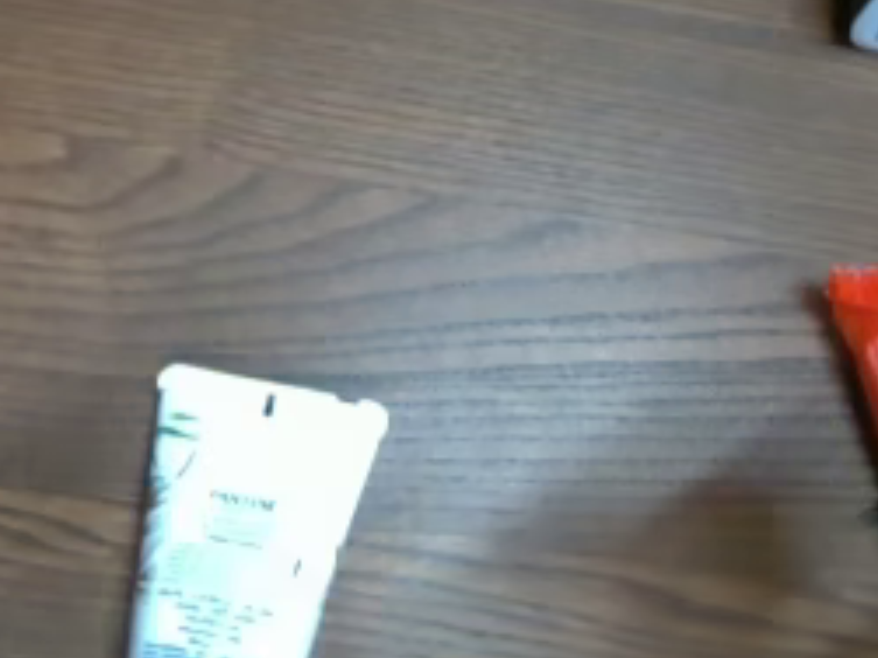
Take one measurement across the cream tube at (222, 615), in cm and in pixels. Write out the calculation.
Real span ~ 5.7 cm
Edges: (133, 605), (317, 626)
Span in the image = sqrt((317 - 133)**2 + (626 - 605)**2) = 185 px
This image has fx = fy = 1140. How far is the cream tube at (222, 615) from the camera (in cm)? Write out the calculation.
Depth = focal length * real span / span in the image = 1140 * 5.7 / 185 = 35.1 cm
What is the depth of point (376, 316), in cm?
40.4
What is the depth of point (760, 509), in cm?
40.6
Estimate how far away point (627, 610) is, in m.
0.391
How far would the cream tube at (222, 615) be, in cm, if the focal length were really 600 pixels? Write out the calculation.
Depth = focal length * real span / span in the image = 600 * 5.7 / 185 = 18.5 cm
